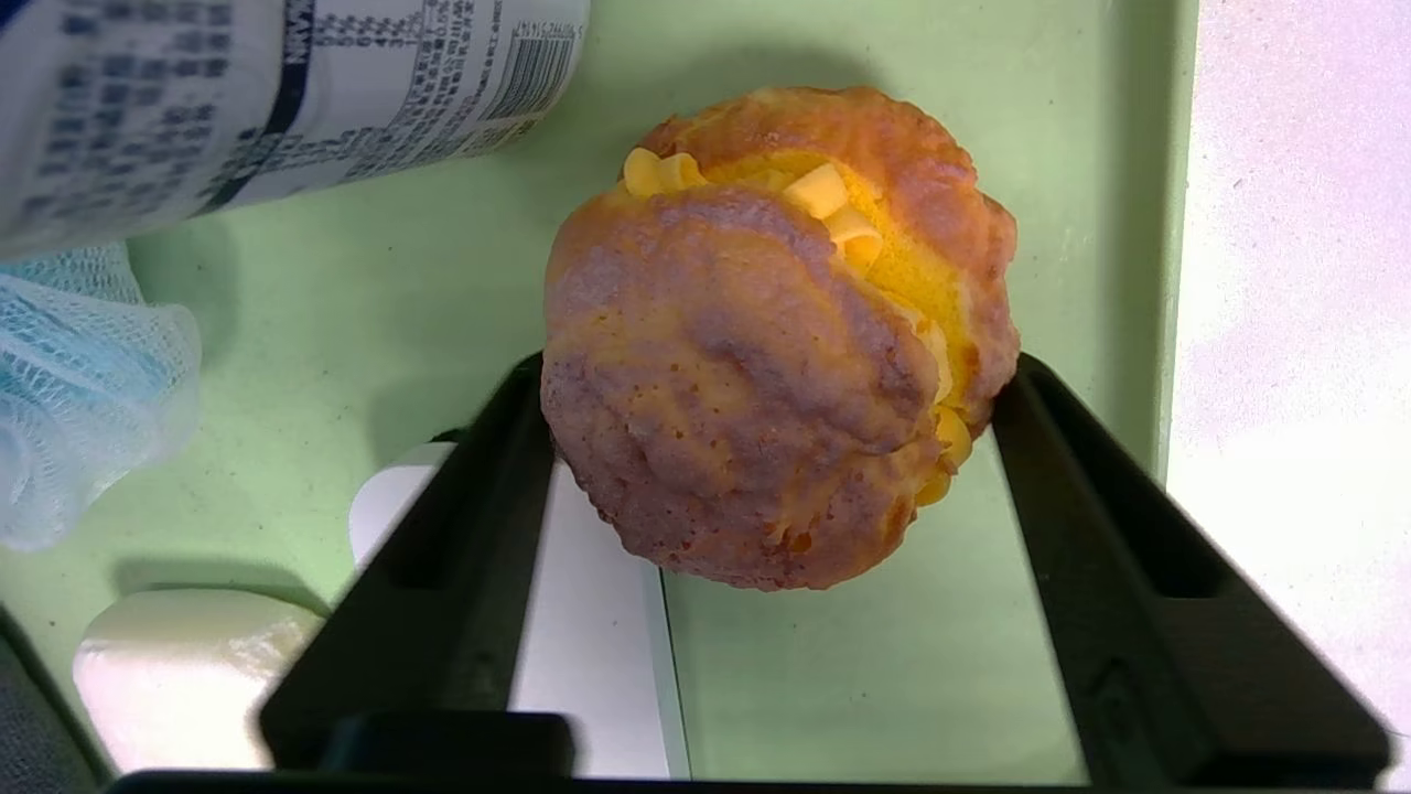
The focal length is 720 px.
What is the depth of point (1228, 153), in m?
0.126
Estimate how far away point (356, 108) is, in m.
0.068
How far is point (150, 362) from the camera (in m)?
0.126
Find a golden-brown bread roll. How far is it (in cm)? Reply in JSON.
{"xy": [781, 351], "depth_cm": 9.0}
